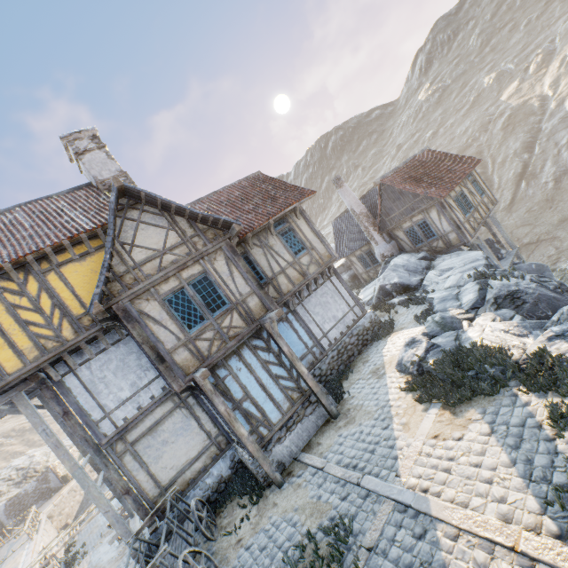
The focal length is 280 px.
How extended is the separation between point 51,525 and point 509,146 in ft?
232

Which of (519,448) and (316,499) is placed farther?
(316,499)

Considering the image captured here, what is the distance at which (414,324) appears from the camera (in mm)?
11656

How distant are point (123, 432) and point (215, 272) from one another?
5.84m

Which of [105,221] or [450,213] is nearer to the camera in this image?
[105,221]

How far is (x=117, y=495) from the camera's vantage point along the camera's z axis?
35.1ft

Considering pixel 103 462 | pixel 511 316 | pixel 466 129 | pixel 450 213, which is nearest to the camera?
pixel 511 316

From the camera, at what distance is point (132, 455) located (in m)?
8.96

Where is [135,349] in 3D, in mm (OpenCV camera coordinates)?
(-5185, 2275, 9906)

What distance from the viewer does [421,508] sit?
504 centimetres

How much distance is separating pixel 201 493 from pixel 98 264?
836 cm

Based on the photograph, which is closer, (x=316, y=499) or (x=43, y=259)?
(x=316, y=499)

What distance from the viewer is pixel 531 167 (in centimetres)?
3453

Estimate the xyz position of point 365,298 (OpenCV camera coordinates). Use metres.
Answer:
(5.34, 0.96, 18.69)

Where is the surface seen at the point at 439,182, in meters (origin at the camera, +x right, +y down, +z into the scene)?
(9.28, -6.05, 16.92)

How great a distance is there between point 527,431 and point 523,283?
5955 millimetres

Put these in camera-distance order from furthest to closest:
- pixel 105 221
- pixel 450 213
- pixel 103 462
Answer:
pixel 450 213
pixel 105 221
pixel 103 462

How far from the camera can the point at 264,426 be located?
350 inches

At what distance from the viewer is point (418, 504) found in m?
5.13

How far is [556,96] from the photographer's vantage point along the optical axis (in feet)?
127

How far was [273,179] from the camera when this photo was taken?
1433 centimetres

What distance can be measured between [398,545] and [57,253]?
38.2ft

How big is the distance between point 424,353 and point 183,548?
27.4 feet
